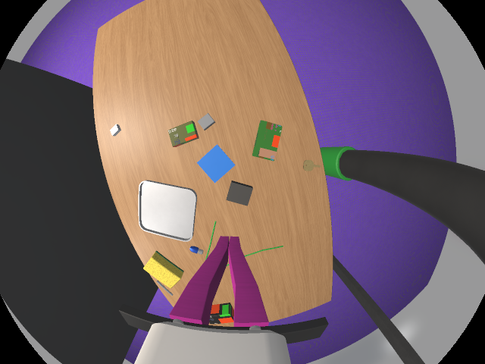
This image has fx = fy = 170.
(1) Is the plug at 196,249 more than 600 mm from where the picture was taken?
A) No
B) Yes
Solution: A
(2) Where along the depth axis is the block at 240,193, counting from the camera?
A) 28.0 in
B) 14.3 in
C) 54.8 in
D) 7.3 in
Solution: B
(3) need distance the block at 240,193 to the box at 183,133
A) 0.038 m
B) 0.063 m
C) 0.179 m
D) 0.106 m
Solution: C
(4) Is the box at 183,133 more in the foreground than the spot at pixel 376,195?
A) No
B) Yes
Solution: B
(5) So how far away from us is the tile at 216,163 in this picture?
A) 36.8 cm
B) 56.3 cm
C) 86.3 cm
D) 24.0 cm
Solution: A
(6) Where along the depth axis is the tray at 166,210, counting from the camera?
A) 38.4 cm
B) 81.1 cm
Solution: A
